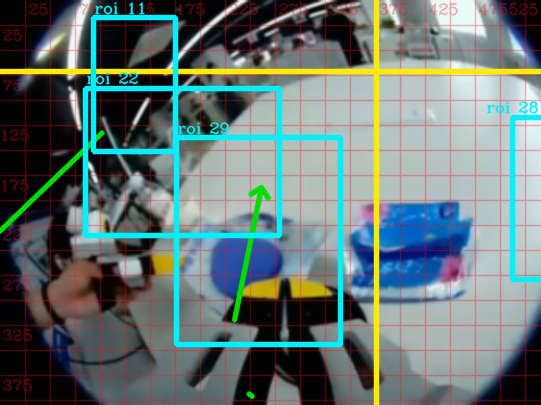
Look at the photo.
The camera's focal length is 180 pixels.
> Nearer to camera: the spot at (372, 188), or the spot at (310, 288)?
The spot at (310, 288)
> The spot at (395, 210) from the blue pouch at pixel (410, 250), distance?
5.7 cm
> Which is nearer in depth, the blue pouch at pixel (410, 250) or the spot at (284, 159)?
The blue pouch at pixel (410, 250)
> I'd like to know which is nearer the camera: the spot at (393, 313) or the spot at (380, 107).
The spot at (393, 313)
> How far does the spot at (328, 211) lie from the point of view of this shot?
22.4 cm
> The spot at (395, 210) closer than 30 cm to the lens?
Yes
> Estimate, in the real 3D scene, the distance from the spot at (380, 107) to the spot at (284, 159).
25.2 cm
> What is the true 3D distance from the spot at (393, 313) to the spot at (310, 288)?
10.6 cm
